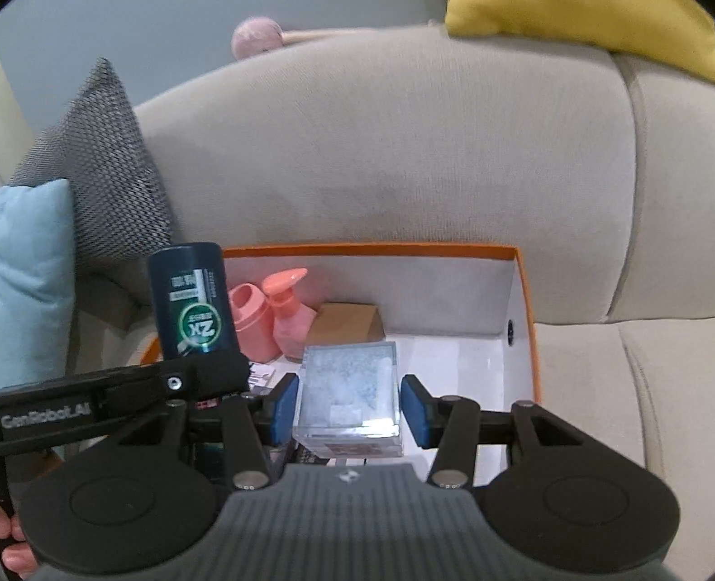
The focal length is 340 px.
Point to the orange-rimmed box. (527, 313)
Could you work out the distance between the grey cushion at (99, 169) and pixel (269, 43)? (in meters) 0.266 m
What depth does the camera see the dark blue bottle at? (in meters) 0.138 m
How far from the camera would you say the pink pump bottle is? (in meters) 0.289 m
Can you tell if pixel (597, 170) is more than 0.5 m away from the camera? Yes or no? no
